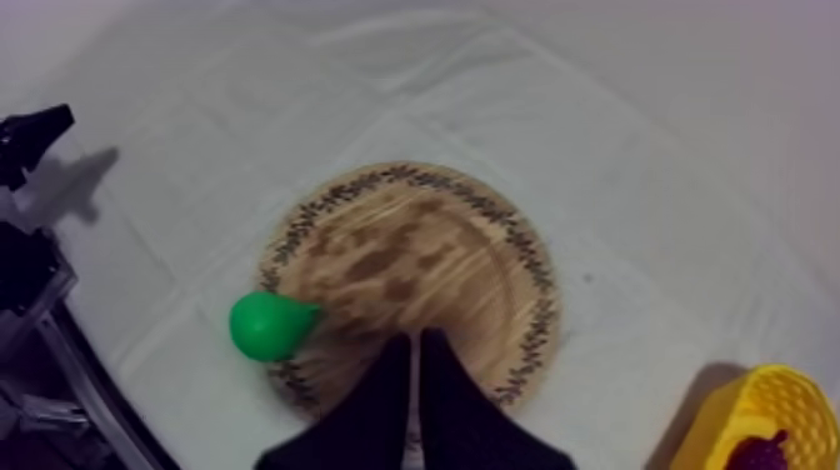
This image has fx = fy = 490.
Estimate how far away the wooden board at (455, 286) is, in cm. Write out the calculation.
Actual size ≈ 28.0 cm
Opposite edges: (279, 292), (554, 283)
Size in pixels = √((554 - 279)² + (292 - 283)²) = 275 px
Distance from the camera = focal length · actual size / size in pixels = 490 · 28.0 / 275 = 49.9 cm
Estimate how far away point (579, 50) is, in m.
0.619
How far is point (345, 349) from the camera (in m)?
0.461
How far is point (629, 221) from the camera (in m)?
0.529
